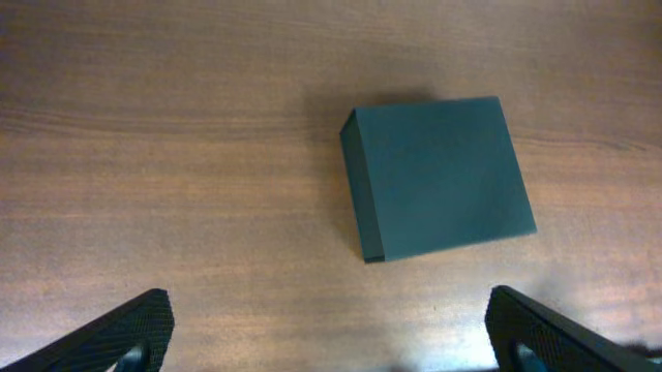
The actual distance between the surface at (109, 25) and the surface at (566, 231) is close to 72.5 centimeters.
The actual distance between the surface at (90, 158) and the surface at (445, 172) is close to 42.7 centimeters.
The actual distance between the surface at (523, 71) and the surface at (553, 272) is close to 33.4 centimeters.
The estimated depth of the surface at (566, 231) from the camera is 51.6 centimeters.
